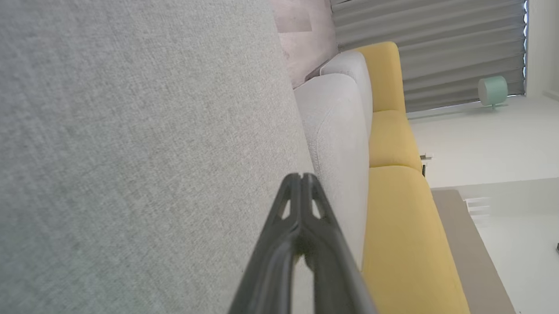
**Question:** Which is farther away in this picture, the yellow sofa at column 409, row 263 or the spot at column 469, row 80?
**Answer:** the spot at column 469, row 80

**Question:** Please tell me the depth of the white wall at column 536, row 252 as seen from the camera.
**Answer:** 1.49 meters

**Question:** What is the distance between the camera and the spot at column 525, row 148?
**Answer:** 1.99 meters

